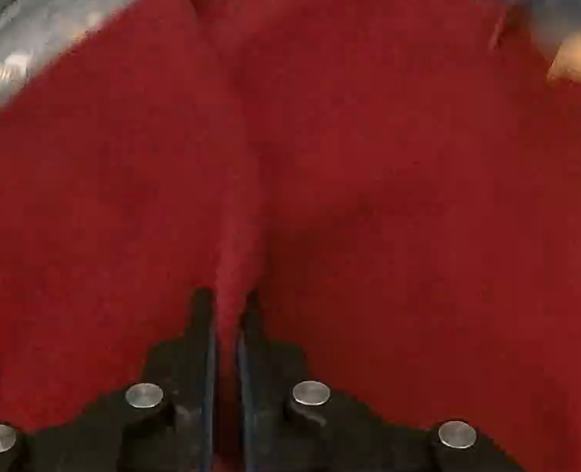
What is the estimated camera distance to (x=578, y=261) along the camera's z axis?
0.129 meters

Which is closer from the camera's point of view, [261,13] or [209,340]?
[209,340]

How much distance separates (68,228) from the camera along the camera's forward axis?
0.134 m

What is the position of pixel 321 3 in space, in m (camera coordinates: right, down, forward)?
(0.016, -0.099, 0.190)

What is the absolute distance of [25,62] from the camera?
0.670 ft

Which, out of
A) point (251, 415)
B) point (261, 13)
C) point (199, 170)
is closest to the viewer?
point (251, 415)

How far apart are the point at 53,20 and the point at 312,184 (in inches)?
7.51

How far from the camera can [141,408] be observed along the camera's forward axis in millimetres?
77

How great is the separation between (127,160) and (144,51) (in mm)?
54

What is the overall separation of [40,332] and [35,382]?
15 mm

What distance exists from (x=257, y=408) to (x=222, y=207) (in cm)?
7.0

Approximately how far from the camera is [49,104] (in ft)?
0.517

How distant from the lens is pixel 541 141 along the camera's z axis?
0.154 meters

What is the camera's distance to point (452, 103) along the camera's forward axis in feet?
0.532

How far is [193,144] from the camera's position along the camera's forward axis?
5.97 inches

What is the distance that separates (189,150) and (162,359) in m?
0.079

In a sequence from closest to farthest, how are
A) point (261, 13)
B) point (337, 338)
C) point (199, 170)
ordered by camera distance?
point (337, 338) → point (199, 170) → point (261, 13)

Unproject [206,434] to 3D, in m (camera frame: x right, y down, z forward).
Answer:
(-0.013, 0.034, 0.077)

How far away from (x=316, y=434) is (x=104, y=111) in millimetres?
132

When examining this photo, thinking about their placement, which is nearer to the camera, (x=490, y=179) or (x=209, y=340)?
(x=209, y=340)

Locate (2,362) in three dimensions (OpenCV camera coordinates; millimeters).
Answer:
(-79, 38, 114)

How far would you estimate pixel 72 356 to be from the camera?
0.383 feet

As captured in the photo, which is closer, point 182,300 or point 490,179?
point 182,300
